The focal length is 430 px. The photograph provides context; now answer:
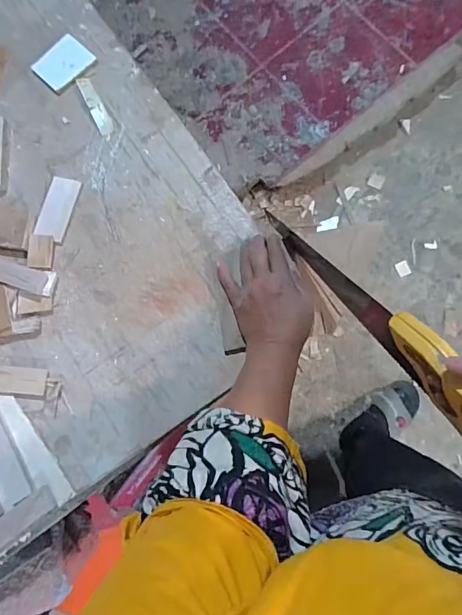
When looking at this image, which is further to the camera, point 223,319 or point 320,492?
point 320,492

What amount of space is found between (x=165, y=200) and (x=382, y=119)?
86.7cm

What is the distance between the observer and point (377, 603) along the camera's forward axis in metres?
0.21

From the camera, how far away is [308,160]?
115.5cm

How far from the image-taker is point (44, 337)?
1.787 feet

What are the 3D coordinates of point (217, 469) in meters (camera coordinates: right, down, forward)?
(-0.010, 0.122, 0.323)

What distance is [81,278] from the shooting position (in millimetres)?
556

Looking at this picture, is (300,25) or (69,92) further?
(300,25)

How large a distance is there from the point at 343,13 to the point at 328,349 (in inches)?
36.65

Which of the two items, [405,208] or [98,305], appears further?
[405,208]

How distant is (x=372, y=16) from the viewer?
3.861 ft

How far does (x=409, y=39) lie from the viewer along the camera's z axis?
45.07 inches

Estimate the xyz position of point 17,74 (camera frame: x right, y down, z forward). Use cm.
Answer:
(-30.1, -32.9, 61.0)

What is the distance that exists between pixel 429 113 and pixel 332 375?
0.79 m

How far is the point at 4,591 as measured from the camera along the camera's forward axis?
1.880 feet

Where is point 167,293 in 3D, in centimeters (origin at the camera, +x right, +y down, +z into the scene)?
(-8.0, -1.8, 54.5)

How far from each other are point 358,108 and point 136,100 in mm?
767

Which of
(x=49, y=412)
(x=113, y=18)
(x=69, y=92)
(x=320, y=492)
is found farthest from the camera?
(x=113, y=18)

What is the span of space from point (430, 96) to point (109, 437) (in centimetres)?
125.1

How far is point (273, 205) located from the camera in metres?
1.23

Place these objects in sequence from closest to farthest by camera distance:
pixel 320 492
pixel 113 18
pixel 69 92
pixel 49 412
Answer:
pixel 49 412 < pixel 69 92 < pixel 320 492 < pixel 113 18

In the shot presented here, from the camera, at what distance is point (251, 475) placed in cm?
32.3

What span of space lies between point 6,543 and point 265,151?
1.04m
